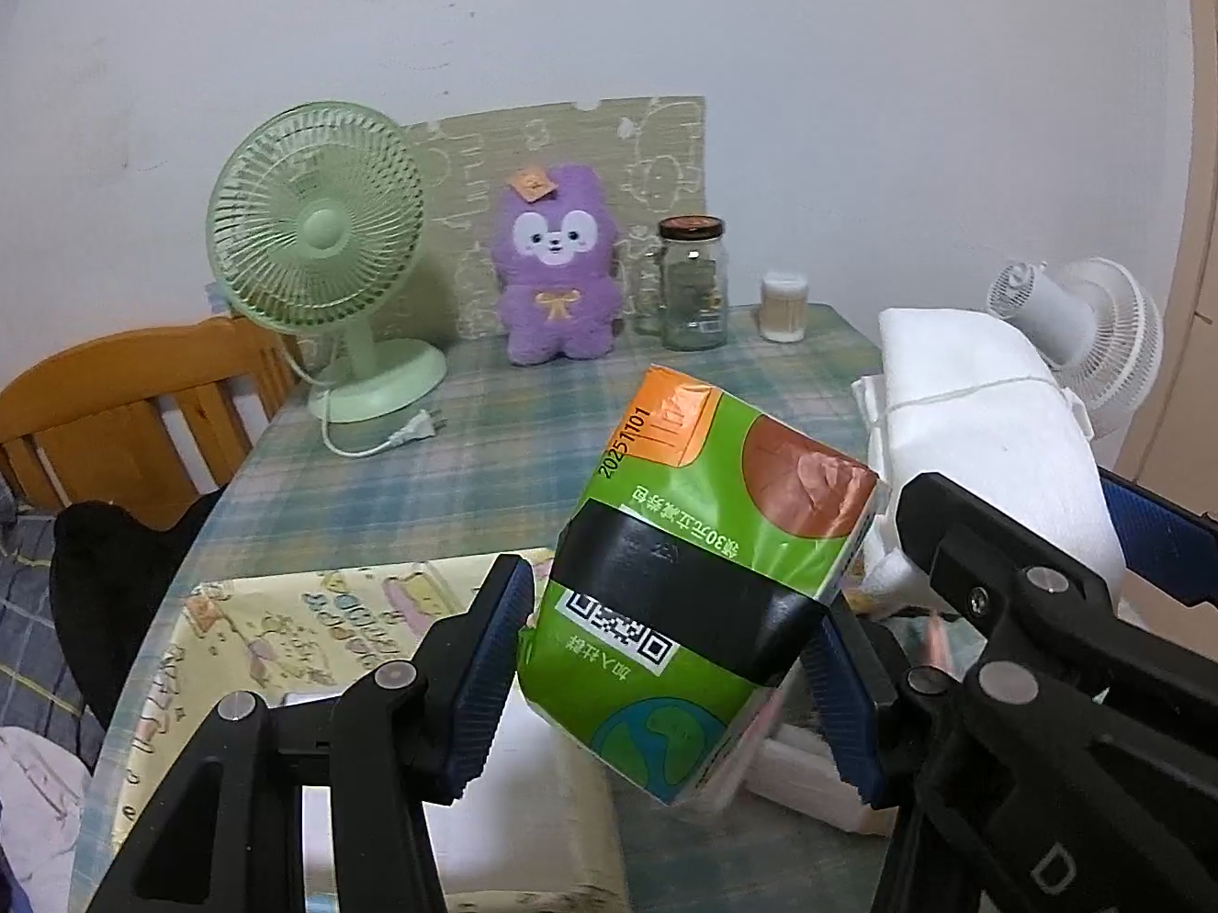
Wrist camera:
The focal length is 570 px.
(1) The green desk fan would linger in the frame longest under a pan in which direction, right or left?
Solution: Left
(2) Consider two statements: the green tissue pack is to the right of the green desk fan, and the green tissue pack is to the left of the green desk fan. Which statement holds, the second claim or the first claim?
Solution: The first claim
(3) Would a student be correct in claiming the camera is closer to the purple plush toy than to the green tissue pack?
Solution: No
